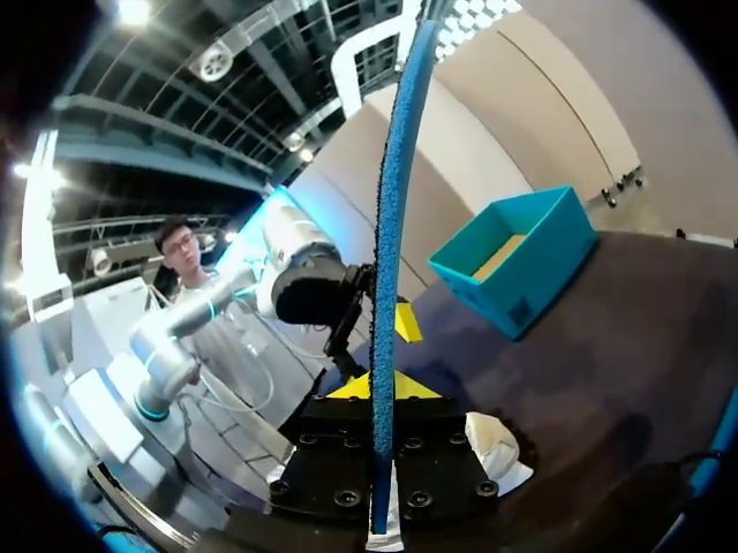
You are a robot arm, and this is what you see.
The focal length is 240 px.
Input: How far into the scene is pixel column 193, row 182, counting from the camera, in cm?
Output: Estimated at 399.9 cm.
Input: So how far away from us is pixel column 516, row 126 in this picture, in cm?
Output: It's 150.8 cm away.
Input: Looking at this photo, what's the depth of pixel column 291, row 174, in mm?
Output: Roughly 6157 mm.
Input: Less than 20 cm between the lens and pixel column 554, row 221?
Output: no
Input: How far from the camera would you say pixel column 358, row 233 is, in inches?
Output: I'd say 77.1 in.
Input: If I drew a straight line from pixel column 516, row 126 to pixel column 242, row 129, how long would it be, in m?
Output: My estimate is 5.801 m.
